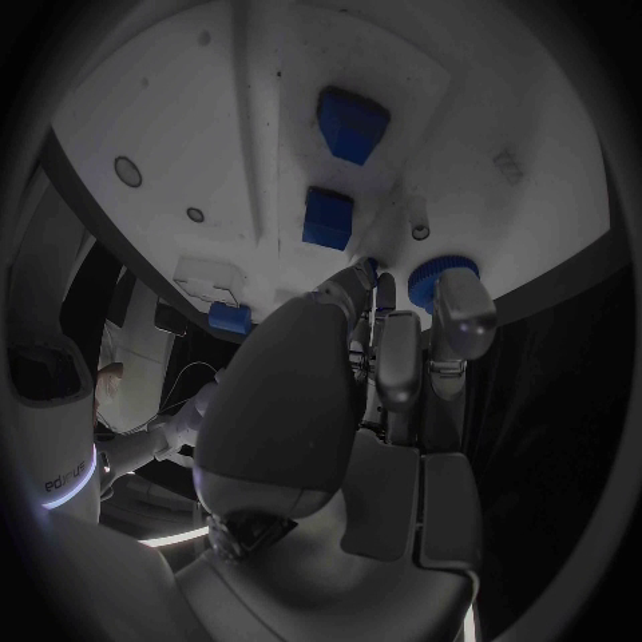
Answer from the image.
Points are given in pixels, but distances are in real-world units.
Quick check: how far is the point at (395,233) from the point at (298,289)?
11.0 cm
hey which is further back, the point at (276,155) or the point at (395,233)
The point at (395,233)
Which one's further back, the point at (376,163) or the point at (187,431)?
The point at (187,431)
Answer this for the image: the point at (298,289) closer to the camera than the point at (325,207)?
No
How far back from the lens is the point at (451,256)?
10.8 cm
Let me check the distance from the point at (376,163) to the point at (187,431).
48.1 cm
